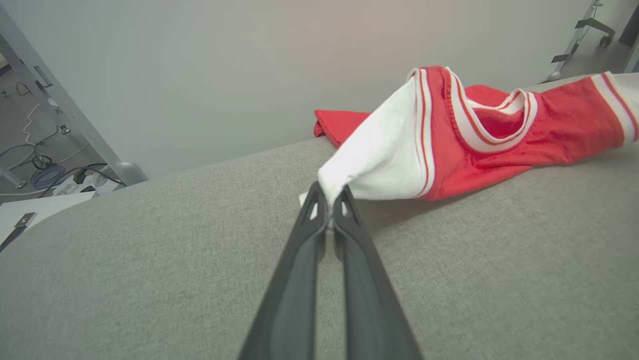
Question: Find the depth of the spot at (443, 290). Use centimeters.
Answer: Estimated at 17.1 centimeters.

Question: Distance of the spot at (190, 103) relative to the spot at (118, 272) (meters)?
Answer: Estimated: 0.350 meters.

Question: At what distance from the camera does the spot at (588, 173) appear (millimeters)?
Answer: Maybe 242 millimeters.

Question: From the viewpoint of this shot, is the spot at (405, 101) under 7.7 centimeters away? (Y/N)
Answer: N

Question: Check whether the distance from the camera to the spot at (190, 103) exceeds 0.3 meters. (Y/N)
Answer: Y

